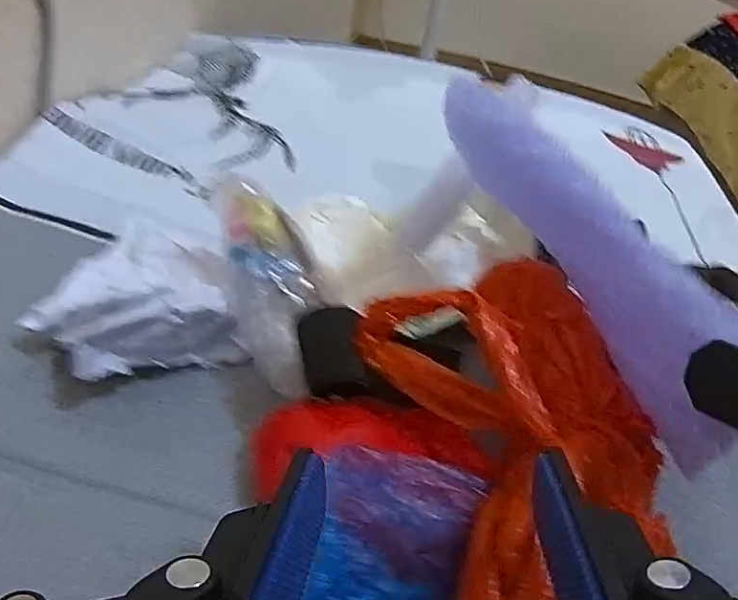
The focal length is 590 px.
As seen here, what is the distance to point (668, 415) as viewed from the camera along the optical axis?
0.143m

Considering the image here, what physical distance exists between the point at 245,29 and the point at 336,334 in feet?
1.966

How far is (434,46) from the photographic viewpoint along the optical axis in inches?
49.16

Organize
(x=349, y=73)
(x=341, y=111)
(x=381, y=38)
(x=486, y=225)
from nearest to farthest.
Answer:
1. (x=486, y=225)
2. (x=341, y=111)
3. (x=349, y=73)
4. (x=381, y=38)

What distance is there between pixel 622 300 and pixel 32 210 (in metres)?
0.271

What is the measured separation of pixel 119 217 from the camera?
277mm

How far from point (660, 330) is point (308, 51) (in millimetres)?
443

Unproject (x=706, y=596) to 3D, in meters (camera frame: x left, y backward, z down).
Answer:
(-0.046, -0.064, 0.041)

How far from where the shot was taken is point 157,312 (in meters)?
0.200

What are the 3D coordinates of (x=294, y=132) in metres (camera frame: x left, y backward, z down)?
(0.051, -0.384, -0.112)

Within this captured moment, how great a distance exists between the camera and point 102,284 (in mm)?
218

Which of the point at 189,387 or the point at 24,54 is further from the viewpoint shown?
the point at 24,54

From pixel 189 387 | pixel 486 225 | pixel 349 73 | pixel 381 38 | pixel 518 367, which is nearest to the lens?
pixel 518 367

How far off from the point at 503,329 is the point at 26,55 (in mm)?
300

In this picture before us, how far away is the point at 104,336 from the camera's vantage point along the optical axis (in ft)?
0.626

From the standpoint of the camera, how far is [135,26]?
0.390m

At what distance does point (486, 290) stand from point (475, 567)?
0.278 feet

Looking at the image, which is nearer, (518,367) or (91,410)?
(518,367)

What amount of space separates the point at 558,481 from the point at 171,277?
170 millimetres

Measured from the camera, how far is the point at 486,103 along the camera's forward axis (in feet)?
0.583

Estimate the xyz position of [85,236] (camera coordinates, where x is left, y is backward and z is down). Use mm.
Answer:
(138, -261, -31)

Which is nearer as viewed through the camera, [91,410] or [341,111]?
[91,410]

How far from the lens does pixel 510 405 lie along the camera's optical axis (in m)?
0.156
